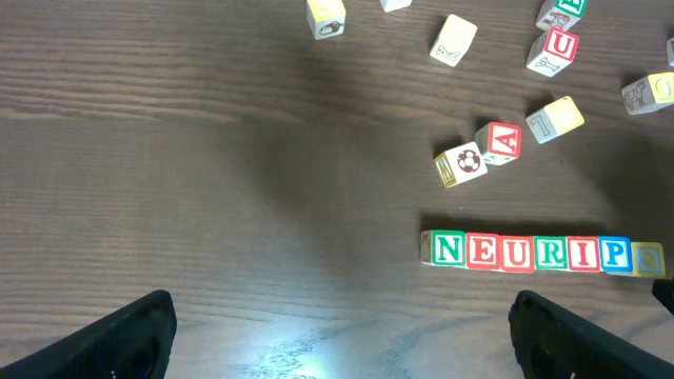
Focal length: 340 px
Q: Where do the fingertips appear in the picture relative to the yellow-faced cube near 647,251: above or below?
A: The fingertips appear below the yellow-faced cube near 647,251 in the picture.
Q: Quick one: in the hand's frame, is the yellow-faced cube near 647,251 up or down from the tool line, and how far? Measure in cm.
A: Go 11cm down.
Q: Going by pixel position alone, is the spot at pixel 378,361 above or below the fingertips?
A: In the image, the spot at pixel 378,361 is below the fingertips.
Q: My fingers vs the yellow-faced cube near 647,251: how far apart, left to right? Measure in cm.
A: Should be 27cm to the right.
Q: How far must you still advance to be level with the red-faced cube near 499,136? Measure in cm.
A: About 22cm along the axis.
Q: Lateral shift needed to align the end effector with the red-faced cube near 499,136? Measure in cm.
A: Probably 14cm to the right.
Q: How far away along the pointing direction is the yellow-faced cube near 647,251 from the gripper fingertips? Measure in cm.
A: Something like 17cm.
